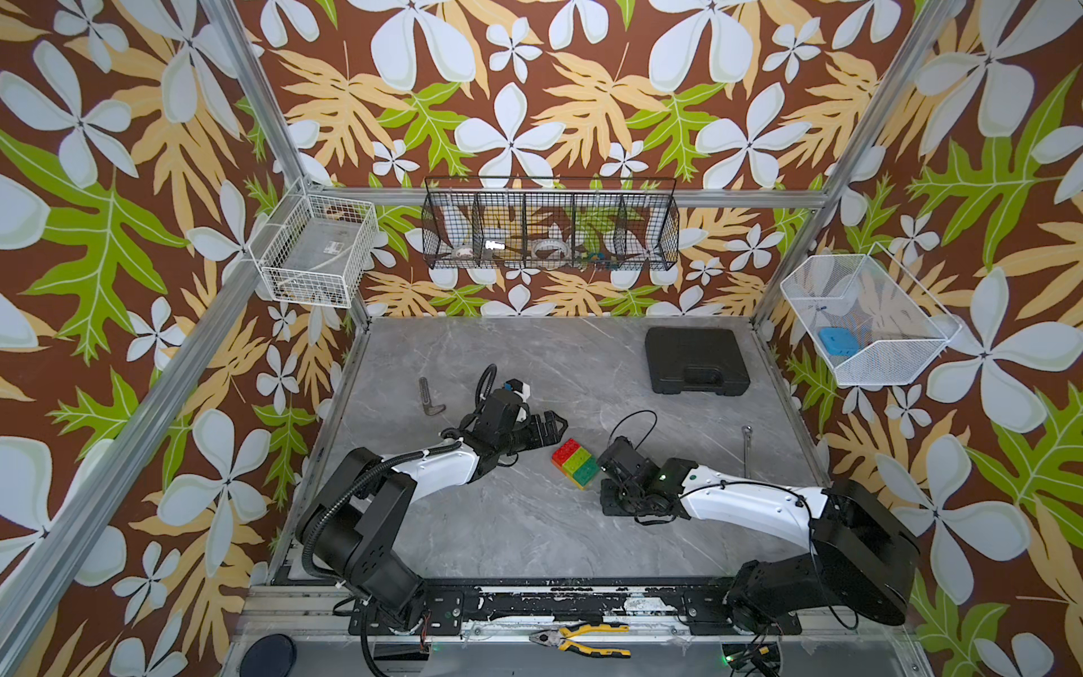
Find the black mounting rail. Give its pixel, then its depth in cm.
(680, 605), 77.0 cm
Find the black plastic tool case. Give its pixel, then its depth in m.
(717, 364), 1.048 m
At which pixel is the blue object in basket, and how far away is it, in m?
(839, 341), 0.818 m
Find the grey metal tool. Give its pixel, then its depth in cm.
(430, 409), 102.6 cm
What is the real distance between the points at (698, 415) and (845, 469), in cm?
32.0
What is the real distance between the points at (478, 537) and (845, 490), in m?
0.64
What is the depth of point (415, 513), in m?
0.87
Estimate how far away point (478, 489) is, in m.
0.91
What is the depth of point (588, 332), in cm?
120.7
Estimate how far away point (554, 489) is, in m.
0.91
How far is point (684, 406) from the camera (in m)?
1.04
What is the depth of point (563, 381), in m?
1.10
